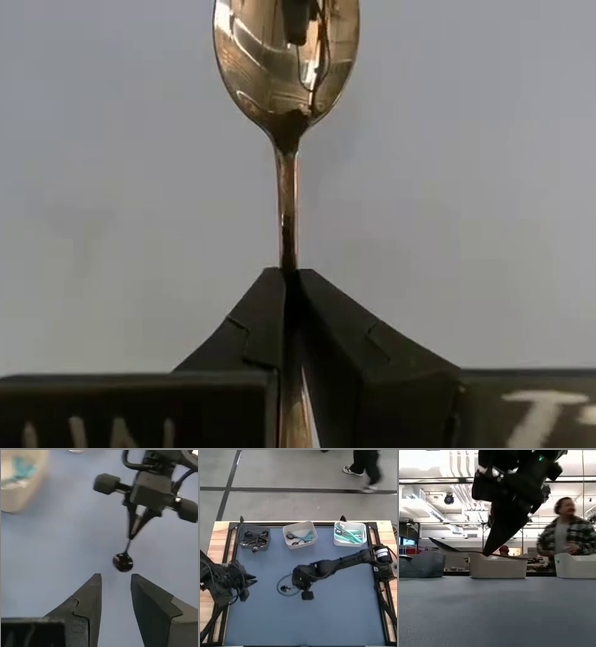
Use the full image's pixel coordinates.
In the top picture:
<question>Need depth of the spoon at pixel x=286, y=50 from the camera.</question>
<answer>The spoon at pixel x=286, y=50 sits about 94 mm away.</answer>
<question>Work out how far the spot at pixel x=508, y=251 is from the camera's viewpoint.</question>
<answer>About 164 mm from the camera.</answer>
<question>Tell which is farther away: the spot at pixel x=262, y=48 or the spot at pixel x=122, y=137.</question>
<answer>That would be the spot at pixel x=122, y=137.</answer>
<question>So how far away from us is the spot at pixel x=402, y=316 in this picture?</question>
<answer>Close to 159 mm.</answer>
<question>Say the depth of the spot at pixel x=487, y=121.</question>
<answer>It's about 172 mm away.</answer>
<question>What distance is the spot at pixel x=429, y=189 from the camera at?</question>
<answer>167 mm from the camera.</answer>
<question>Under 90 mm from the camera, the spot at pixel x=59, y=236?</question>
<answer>no</answer>
